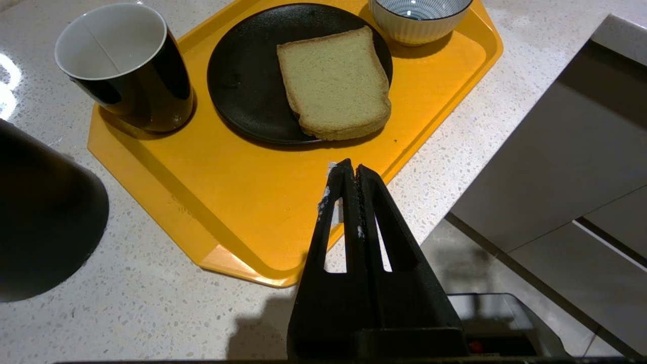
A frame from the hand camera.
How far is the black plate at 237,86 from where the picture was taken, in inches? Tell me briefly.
The depth of the black plate at 237,86 is 14.4 in.
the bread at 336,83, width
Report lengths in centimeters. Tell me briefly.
The bread at 336,83 measures 10.5 cm across.
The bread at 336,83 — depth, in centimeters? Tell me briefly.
The estimated depth of the bread at 336,83 from the camera is 34.7 cm.
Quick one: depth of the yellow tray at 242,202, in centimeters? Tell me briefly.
The depth of the yellow tray at 242,202 is 31.8 cm.
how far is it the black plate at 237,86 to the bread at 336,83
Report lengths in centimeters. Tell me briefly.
The black plate at 237,86 and the bread at 336,83 are 11.0 cm apart.
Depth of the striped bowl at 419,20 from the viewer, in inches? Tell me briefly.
In this image, the depth of the striped bowl at 419,20 is roughly 13.3 in.
